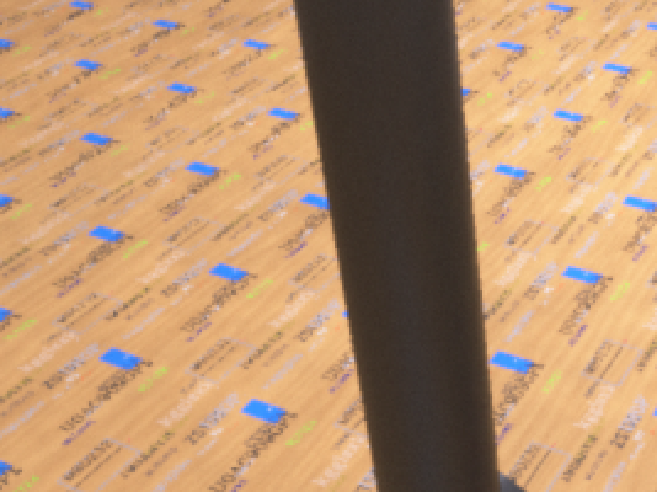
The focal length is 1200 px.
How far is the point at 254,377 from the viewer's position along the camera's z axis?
1.08 m

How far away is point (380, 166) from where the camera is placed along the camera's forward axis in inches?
19.08

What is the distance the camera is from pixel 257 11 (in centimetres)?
181.4

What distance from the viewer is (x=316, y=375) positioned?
107.6cm
